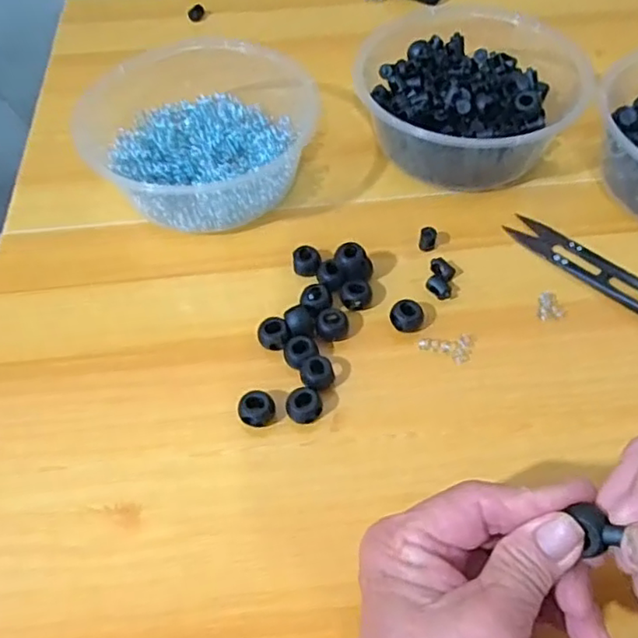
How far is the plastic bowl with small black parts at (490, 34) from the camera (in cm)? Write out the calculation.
Endpoints: (354, 87), (595, 87)
Real size ≈ 16.0 cm
Apparent size = 595 - 354 = 241 px
Focal length ≈ 610 px
Depth = focal length * real size / apparent size = 610 * 16.0 / 241 = 40.5 cm
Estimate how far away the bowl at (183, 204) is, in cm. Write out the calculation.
Endpoints: (72, 120), (319, 120)
Real size ≈ 15.8 cm
Apparent size = 319 - 72 = 247 px
Depth = focal length * real size / apparent size = 610 * 15.8 / 247 = 39.0 cm
